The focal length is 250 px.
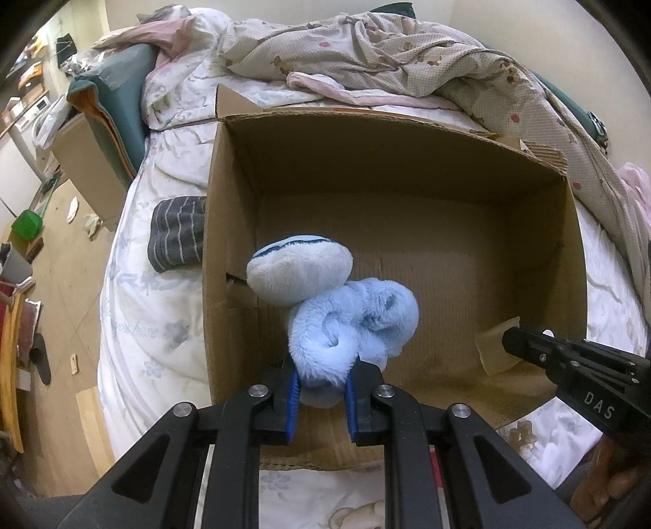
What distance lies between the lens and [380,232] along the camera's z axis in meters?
0.22

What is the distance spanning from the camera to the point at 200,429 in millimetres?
60

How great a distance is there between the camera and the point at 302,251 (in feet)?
0.31

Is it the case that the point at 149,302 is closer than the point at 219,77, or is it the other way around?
the point at 149,302

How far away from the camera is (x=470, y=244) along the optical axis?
222 mm

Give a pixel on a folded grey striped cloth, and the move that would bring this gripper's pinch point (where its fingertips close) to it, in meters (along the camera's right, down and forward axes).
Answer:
(177,232), offset (-0.153, -0.082, 0.100)

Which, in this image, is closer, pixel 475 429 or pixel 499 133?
pixel 475 429

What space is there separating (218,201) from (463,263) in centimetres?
21.9

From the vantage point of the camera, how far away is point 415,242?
0.713 feet

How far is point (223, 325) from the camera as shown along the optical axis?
0.384ft

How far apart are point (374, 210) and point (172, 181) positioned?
29.3cm

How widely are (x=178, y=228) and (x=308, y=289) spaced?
0.21 meters

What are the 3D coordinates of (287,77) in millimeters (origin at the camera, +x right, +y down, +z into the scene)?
(-84, -475, 453)

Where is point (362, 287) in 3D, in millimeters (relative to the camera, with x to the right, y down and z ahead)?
(19, 5, 122)

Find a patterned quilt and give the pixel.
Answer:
[407, 57]

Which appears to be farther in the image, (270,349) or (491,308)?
(491,308)

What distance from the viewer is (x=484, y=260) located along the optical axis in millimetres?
222

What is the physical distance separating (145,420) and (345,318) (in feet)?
0.71

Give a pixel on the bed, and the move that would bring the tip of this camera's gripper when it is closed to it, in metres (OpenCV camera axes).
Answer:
(138,309), offset (-0.193, 0.000, 0.080)

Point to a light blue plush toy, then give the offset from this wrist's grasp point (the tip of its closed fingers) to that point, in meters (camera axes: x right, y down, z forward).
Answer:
(350, 326), offset (0.013, -0.013, -0.020)

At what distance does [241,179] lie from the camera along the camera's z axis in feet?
0.50
